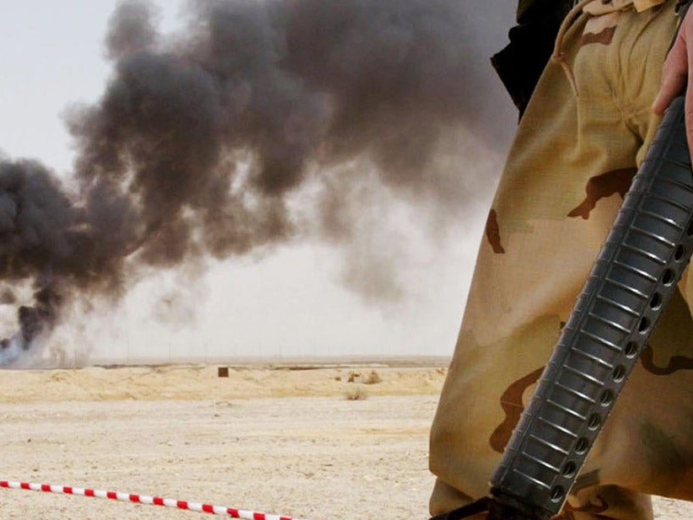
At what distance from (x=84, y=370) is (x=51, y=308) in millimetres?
11213

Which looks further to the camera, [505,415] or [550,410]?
[505,415]

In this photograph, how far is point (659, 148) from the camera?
156cm

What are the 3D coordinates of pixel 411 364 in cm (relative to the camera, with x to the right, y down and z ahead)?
(324, 534, 5676)

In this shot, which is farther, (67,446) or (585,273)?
(67,446)

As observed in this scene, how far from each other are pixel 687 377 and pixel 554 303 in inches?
9.1

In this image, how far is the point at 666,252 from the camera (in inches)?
60.4

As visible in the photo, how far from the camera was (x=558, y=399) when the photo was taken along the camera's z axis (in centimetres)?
151

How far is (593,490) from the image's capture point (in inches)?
67.8

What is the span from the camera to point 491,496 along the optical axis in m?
1.53

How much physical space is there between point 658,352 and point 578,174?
304 mm

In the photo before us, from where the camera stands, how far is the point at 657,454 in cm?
170

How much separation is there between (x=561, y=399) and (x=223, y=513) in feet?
14.0

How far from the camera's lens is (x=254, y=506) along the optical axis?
614 cm

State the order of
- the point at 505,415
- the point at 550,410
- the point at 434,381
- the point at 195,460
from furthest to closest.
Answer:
the point at 434,381, the point at 195,460, the point at 505,415, the point at 550,410

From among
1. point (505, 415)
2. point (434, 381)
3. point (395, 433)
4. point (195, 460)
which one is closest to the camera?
point (505, 415)

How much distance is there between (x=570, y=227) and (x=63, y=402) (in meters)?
17.7

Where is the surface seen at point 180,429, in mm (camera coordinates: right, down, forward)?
(-1864, 1907, 12358)

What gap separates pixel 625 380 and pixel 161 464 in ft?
24.6

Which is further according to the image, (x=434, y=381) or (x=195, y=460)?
(x=434, y=381)

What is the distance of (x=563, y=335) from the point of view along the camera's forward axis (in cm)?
155

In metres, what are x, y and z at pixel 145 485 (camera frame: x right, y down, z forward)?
(-1.35, 1.51, 7.30)

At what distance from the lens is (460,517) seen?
5.67 feet
